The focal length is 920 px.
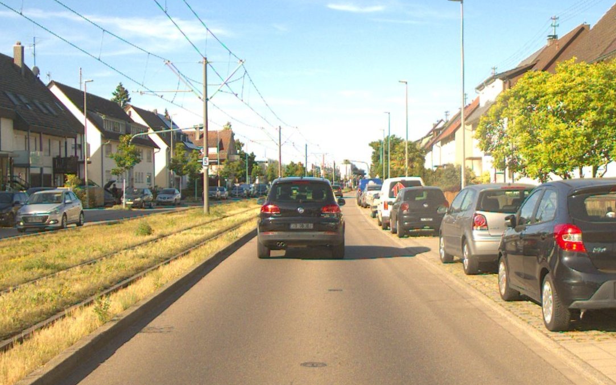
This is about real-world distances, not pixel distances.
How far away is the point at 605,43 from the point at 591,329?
32.1m

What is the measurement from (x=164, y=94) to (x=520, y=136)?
20.4m

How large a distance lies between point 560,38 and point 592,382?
5773 cm

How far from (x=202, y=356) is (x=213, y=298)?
156 inches

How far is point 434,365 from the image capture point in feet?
25.9

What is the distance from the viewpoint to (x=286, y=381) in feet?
23.6

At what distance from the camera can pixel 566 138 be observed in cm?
2695

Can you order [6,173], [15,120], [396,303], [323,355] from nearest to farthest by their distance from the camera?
[323,355] < [396,303] < [6,173] < [15,120]

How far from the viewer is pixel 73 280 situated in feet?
46.8

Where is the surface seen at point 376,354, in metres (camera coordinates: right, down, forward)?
(0.62, 1.40, 8.34)

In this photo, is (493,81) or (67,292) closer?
(67,292)

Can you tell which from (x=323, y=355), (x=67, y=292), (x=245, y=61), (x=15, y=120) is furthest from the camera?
(x=15, y=120)

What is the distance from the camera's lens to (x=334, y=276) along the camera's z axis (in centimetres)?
1534

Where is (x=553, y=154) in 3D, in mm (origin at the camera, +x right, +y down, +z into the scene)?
(7288, -1078, 27086)

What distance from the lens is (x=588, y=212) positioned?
920cm

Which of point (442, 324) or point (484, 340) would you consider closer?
point (484, 340)

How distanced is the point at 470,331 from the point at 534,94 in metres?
20.2

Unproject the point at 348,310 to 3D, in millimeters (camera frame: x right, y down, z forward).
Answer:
(493, 1366, 11133)

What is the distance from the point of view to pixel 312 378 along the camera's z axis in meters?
7.29

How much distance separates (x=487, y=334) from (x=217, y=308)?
3.54m

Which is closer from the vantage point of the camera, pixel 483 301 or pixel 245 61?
pixel 483 301

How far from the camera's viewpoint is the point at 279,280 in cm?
1472

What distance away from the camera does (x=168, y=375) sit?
7467 millimetres
